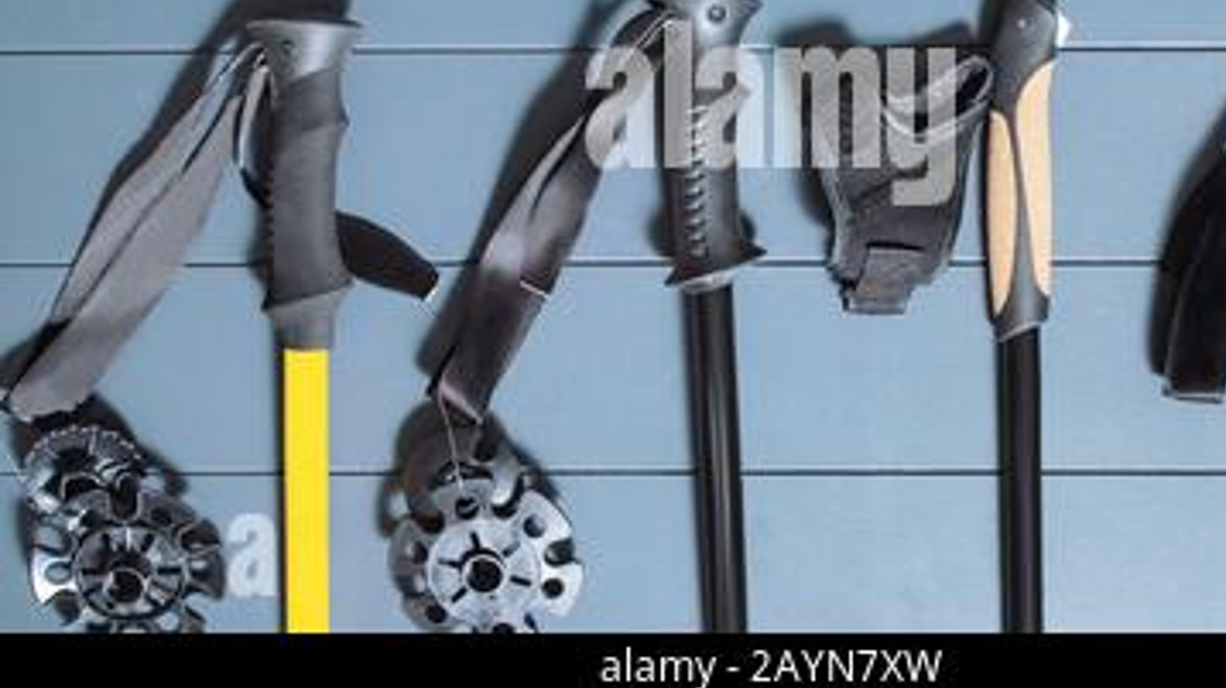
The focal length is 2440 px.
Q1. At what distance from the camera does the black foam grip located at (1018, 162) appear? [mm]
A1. 1071 mm

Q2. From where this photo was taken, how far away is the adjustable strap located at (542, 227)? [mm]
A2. 1077 mm

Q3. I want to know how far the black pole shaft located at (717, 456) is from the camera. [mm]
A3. 1086 mm

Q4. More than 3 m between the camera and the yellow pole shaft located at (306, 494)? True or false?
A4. false

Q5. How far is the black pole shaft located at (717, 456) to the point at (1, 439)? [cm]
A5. 33.0 cm

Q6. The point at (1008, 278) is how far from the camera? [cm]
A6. 108.1 cm

